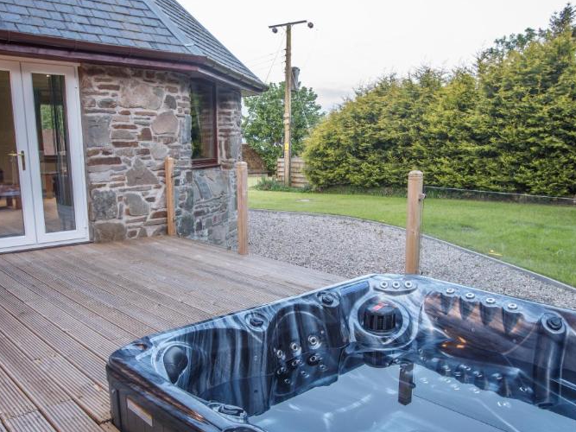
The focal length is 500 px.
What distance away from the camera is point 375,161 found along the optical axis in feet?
38.9

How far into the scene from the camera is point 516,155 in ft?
27.4

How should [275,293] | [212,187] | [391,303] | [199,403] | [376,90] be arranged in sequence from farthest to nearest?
1. [376,90]
2. [212,187]
3. [275,293]
4. [391,303]
5. [199,403]

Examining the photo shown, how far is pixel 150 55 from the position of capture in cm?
565

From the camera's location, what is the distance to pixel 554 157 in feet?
25.6

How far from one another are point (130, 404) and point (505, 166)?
26.5 ft

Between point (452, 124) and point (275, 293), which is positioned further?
point (452, 124)

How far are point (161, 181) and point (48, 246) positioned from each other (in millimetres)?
1500

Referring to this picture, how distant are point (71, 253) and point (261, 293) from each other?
8.11 feet

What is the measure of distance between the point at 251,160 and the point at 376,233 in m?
15.2

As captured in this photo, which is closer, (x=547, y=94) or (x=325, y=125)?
(x=547, y=94)

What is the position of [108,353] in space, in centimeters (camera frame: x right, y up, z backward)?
(-104, -80, -286)

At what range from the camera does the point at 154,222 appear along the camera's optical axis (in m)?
6.24

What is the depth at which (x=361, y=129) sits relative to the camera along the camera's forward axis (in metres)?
12.3

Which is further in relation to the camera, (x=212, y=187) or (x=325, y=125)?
(x=325, y=125)

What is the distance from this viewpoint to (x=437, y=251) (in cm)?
411

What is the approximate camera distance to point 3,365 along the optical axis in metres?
2.68

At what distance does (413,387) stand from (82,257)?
3.62 meters

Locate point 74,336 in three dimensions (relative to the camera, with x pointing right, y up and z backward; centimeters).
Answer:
(-133, -76, -311)

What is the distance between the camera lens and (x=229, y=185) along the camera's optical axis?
7.73 meters

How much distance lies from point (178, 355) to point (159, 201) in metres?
4.20

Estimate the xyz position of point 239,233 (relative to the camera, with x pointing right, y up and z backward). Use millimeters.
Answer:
(-502, -190, -5197)

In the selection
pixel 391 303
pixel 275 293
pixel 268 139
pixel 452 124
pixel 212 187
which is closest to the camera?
pixel 391 303
